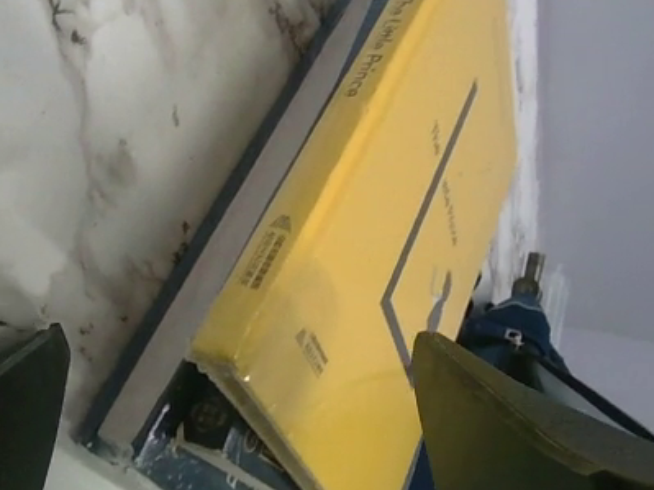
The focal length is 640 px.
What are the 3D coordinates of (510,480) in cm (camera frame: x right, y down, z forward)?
(2.6, 3.4, 9.3)

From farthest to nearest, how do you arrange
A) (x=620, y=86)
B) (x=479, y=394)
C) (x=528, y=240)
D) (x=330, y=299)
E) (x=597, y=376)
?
(x=597, y=376) → (x=528, y=240) → (x=620, y=86) → (x=330, y=299) → (x=479, y=394)

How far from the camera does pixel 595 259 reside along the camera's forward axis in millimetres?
929

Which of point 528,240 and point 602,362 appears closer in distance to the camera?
point 528,240

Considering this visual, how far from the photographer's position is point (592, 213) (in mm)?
859

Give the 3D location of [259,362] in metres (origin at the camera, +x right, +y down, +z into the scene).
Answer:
(-0.015, 0.027, 0.143)

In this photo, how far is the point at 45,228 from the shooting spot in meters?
0.145

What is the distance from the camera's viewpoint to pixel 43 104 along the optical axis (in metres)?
0.140

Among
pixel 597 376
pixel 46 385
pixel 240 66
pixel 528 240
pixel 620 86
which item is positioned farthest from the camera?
pixel 597 376

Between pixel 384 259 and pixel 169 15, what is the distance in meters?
0.094

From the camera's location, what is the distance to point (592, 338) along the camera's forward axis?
1080 millimetres

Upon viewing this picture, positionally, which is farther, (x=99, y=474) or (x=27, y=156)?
(x=99, y=474)

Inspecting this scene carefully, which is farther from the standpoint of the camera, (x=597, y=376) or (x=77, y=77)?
(x=597, y=376)

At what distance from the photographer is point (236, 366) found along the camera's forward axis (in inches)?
5.38

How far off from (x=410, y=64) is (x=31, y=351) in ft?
0.438

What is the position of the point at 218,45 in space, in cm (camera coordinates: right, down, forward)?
(-3.3, -6.1, 19.5)

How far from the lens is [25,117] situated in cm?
13.6

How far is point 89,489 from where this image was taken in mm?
171

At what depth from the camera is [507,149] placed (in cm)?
32.2

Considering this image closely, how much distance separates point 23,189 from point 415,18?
0.125 meters

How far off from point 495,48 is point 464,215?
0.071 m

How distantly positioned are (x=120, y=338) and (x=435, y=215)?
0.121 metres

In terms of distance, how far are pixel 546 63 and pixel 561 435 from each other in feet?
2.236
